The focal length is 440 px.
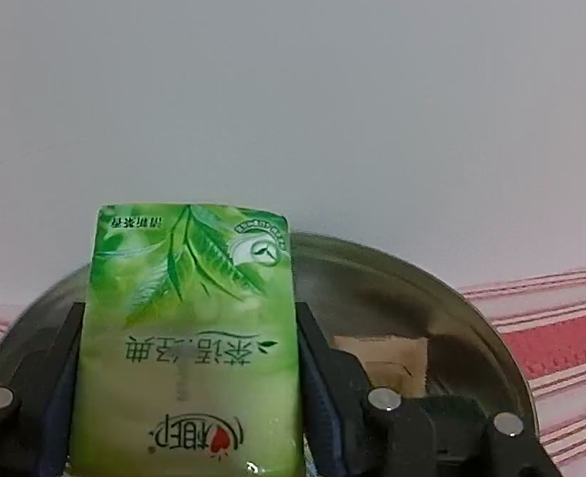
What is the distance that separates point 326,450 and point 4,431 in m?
0.061

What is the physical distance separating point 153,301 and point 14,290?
0.941ft

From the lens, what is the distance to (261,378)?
3.63 inches

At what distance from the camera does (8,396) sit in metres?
0.068

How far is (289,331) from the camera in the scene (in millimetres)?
100

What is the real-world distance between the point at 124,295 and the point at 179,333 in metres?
0.016

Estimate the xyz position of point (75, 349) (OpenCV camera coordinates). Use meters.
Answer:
(-0.047, 0.026, 0.088)

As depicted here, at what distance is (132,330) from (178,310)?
1.1 centimetres

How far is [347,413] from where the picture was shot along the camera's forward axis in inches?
3.21

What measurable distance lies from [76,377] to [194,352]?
0.088ft

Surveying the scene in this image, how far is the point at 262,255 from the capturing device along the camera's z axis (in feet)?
0.358

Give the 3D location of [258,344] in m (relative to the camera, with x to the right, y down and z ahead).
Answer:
(-0.007, 0.023, 0.096)

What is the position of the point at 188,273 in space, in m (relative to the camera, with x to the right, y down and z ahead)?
(-0.024, 0.008, 0.102)

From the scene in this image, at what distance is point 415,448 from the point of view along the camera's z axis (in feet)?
0.230

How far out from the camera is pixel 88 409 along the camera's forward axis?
0.081 m

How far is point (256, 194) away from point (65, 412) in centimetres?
22.9

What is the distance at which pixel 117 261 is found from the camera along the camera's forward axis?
0.100 meters

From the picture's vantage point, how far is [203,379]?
8.9 centimetres
